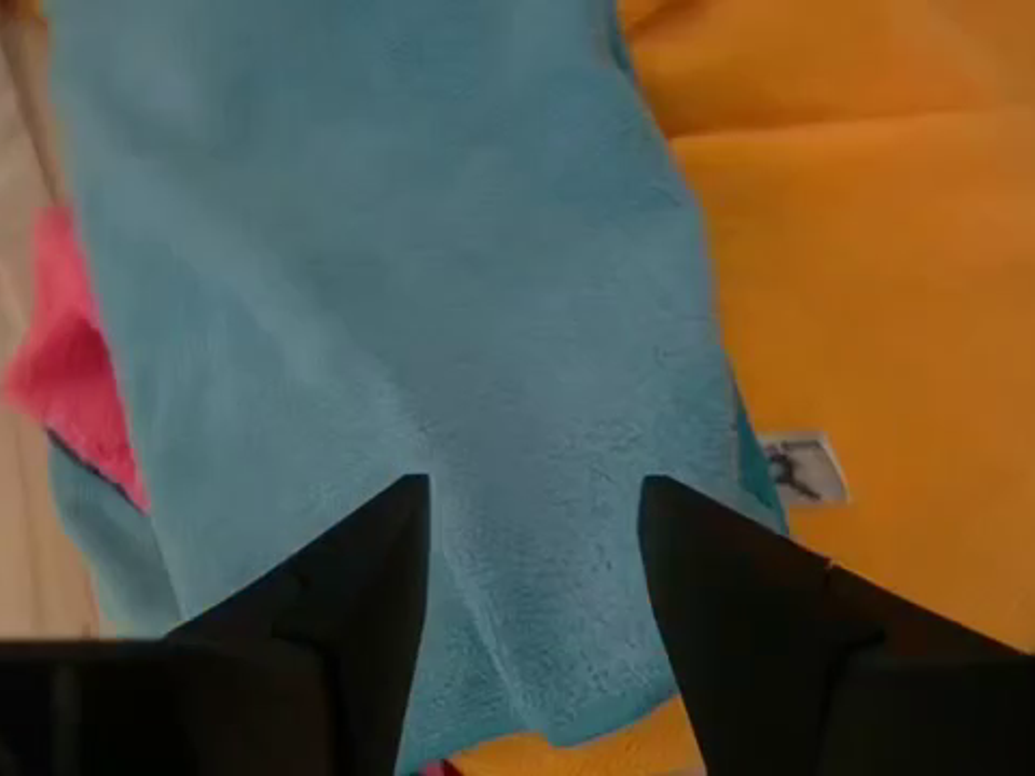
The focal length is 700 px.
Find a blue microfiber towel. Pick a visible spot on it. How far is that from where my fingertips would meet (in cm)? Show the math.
Where the fingertips would meet: pixel (548, 517), depth ≈ 11.0 cm
Blue microfiber towel: pixel (389, 212), depth ≈ 18.2 cm
Forward = object depth − fingertip depth = 18.2 − 11.0 = 7.2 cm
Right of the fingertips ≈ -3.5 cm
Down from the fingertips ≈ -6.7 cm
Straight-line distance = √(forward² + right² + down²) = √(7.2² + (-3.5)² + (-6.7)²) = 10.4 cm
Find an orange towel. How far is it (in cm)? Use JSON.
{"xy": [921, 141], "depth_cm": 18.0}
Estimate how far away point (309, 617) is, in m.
0.063
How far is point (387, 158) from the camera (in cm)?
18.4
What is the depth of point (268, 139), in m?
0.189
